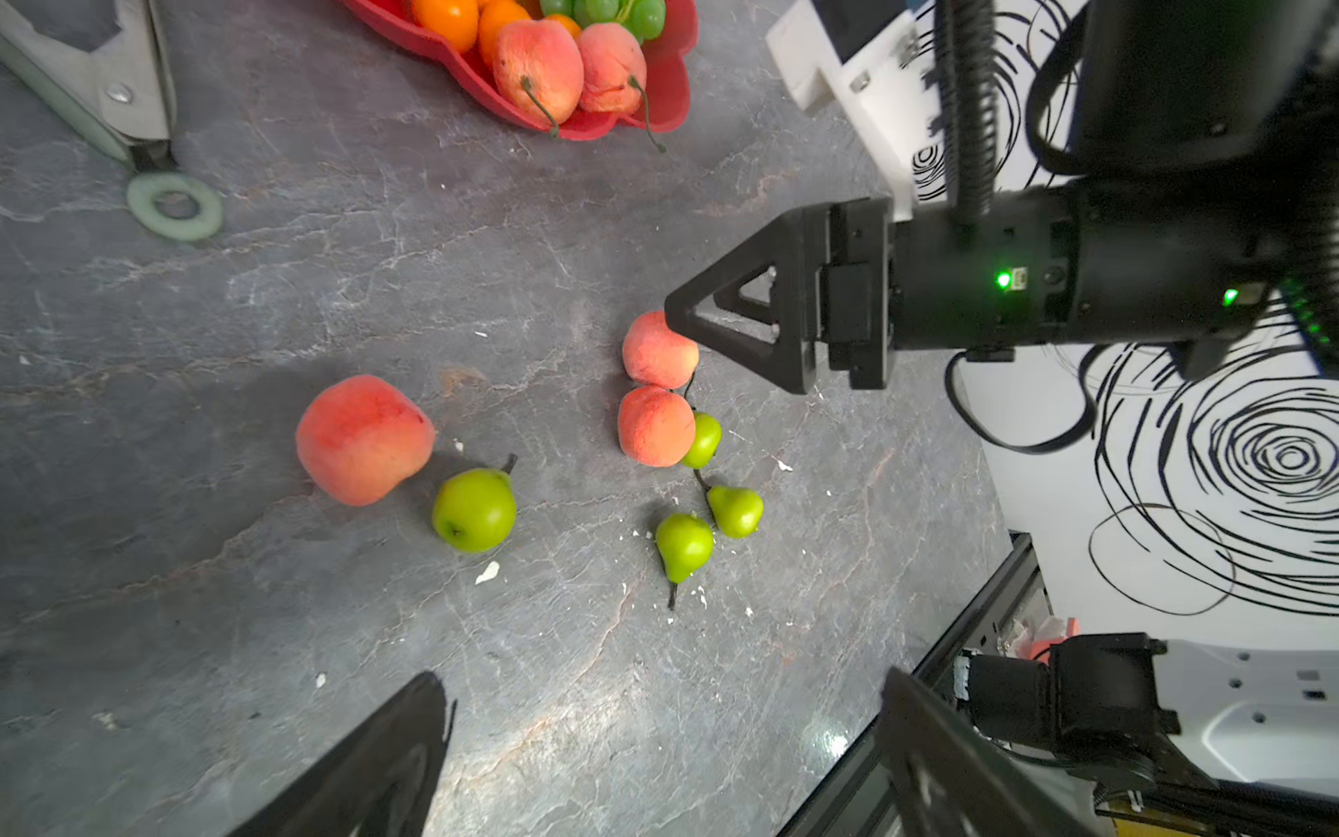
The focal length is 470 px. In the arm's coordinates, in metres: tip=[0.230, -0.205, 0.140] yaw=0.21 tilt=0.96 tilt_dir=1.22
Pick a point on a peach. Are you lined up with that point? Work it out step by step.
Peach: at (365, 431)
Where the gripper would land if lowered vertically: (461, 637)
Gap right in the image ≈ -0.050 m
Gap up in the image ≈ 0.066 m
Image right, in the arm's axes = (cos(yaw), sin(yaw)) = (cos(0.21), sin(0.21)) = (0.978, 0.208)
Image up, in the arm's axes = (-sin(yaw), cos(yaw)) = (-0.208, 0.978)
Move = gap right × image right + gap up × image up = -0.050 × (0.978, 0.208) + 0.066 × (-0.208, 0.978) = (-0.063, 0.054) m
New position = tip + move = (0.230, -0.205) + (-0.063, 0.054) = (0.167, -0.151) m
Length of the move = √((-0.063)² + 0.054²) = 0.083 m
Lined up (within 0.02 m)? 0.083 ≥ 0.02, so no
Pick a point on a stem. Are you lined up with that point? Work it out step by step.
Stem: at (527, 85)
Where the gripper would land if lowered vertically: (461, 637)
Gap right in the image ≈ -0.011 m (as if seen from straight overhead; perspective puts the point's pixel right of the landing spot)
Gap up in the image ≈ 0.230 m
Image right, in the arm's axes = (cos(yaw), sin(yaw)) = (cos(0.21), sin(0.21)) = (0.978, 0.208)
Image up, in the arm's axes = (-sin(yaw), cos(yaw)) = (-0.208, 0.978)
Move = gap right × image right + gap up × image up = -0.011 × (0.978, 0.208) + 0.230 × (-0.208, 0.978) = (-0.059, 0.223) m
New position = tip + move = (0.230, -0.205) + (-0.059, 0.223) = (0.171, 0.018) m
Length of the move = √((-0.059)² + 0.223²) = 0.231 m
Lined up (within 0.02 m)? 0.231 ≥ 0.02, so no
